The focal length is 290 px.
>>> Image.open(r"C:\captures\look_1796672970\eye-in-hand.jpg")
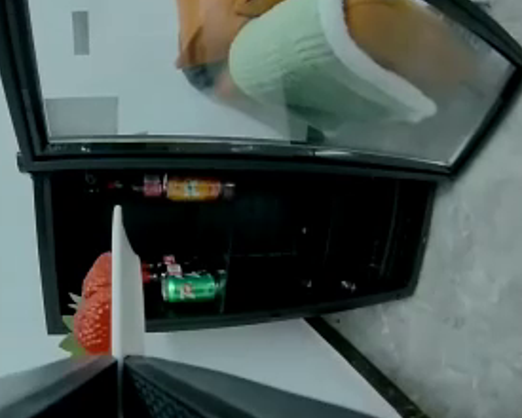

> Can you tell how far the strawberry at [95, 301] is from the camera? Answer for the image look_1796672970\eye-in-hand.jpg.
0.130 m
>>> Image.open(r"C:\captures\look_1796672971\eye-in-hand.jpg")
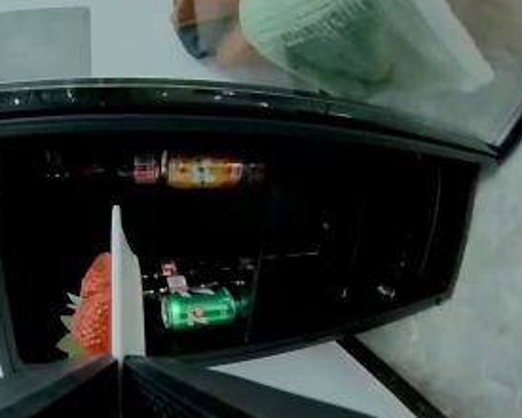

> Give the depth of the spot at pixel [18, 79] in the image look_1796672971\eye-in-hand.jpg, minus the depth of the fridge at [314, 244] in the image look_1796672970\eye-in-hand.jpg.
-0.801 m
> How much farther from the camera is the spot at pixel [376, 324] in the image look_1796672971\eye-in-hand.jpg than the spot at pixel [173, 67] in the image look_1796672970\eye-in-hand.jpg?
0.234 m
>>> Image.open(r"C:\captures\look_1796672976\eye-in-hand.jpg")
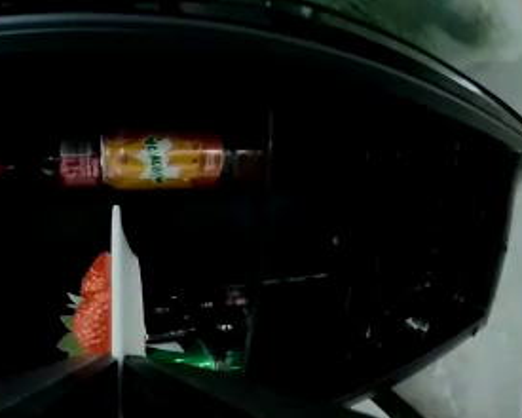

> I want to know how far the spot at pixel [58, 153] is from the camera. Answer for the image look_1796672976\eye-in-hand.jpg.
0.244 m
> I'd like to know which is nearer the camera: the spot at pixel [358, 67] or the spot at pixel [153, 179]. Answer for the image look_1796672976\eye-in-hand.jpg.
the spot at pixel [358, 67]
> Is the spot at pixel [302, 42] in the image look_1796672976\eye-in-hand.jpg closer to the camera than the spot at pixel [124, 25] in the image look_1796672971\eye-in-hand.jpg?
yes
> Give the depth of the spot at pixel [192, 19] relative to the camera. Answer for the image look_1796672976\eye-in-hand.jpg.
0.129 m
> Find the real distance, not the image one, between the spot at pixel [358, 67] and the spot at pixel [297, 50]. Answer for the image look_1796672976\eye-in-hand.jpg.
0.050 m
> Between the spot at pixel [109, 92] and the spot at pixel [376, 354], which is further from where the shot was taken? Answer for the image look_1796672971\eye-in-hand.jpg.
the spot at pixel [376, 354]
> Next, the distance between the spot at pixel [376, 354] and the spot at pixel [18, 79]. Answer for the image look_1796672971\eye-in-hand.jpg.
1.172 m
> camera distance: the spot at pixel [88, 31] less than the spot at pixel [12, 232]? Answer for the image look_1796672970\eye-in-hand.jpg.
yes
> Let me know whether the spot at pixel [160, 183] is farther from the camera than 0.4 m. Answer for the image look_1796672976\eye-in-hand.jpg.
no
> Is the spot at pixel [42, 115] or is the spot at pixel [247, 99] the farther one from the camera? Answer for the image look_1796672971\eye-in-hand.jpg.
the spot at pixel [247, 99]
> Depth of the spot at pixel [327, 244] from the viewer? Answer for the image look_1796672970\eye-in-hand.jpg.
0.939 m
